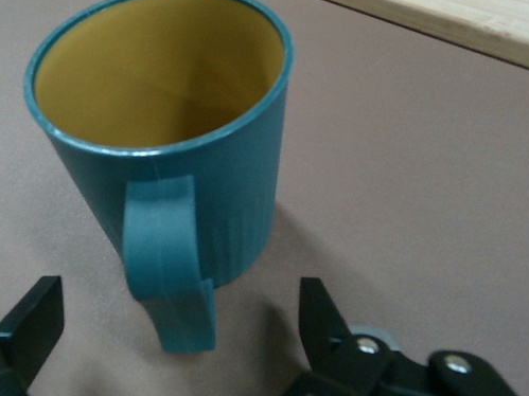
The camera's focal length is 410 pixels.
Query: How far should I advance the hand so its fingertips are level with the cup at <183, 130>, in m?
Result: 0.033 m
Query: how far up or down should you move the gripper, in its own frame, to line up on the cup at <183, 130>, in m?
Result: Up by 0.067 m
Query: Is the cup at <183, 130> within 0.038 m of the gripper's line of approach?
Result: Nope
